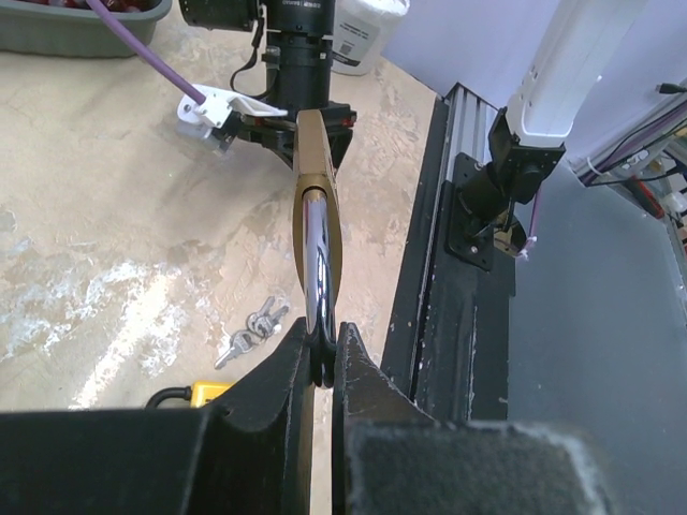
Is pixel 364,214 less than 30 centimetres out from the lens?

No

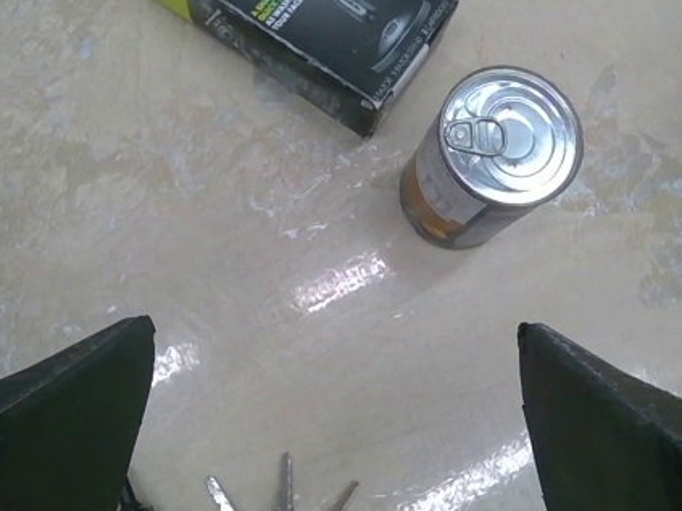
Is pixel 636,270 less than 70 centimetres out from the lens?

Yes

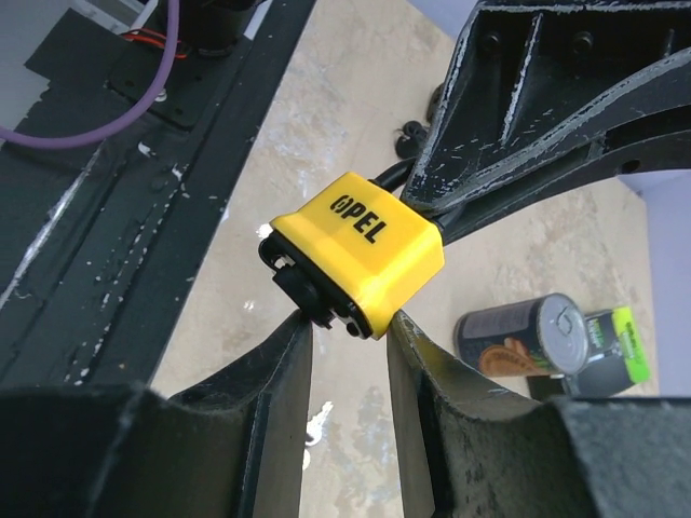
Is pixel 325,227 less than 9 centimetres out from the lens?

No

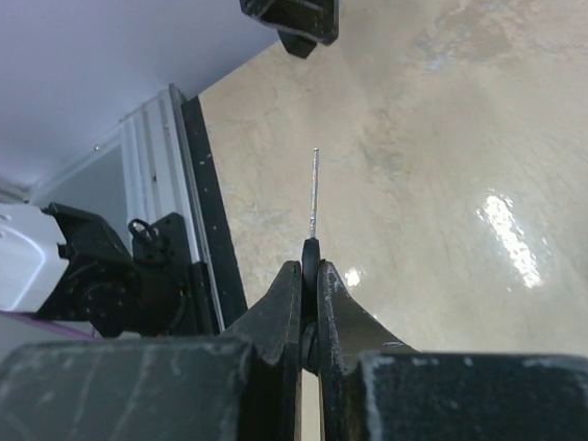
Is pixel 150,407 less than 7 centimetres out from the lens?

Yes

